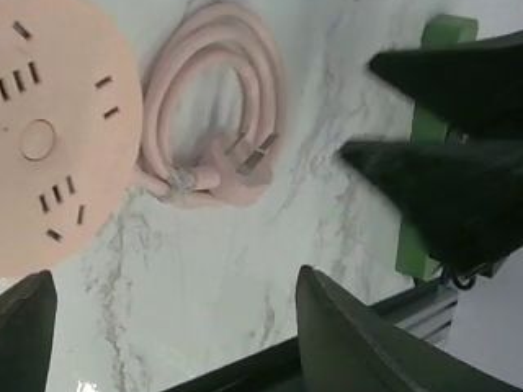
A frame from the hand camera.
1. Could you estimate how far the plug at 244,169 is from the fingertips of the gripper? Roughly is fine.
18 centimeters.
